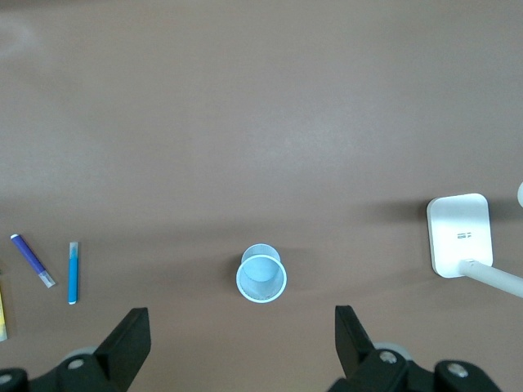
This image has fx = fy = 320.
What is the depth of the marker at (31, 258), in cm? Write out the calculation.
Actual span ≈ 13.4 cm
Opposite edges: (13, 234), (52, 285)
Span in the image = √((52 − 13)² + (285 − 234)²) = 64 px
Depth = focal length × actual span ÷ span in the image = 320 × 13.4 ÷ 64 = 67.0 cm
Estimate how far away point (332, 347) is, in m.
0.68
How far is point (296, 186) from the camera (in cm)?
65.3
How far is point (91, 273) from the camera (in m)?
0.67
